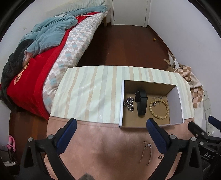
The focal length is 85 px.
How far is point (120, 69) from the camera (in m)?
0.33
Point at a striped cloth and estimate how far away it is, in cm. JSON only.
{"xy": [89, 88], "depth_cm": 29.2}
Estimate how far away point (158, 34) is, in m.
1.17
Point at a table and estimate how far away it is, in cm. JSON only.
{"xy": [97, 145], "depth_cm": 21.0}
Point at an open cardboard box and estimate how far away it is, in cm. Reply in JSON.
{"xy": [121, 102], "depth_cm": 19.2}
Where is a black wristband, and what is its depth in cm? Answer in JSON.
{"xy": [140, 101], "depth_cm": 21.6}
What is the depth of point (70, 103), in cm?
27.1
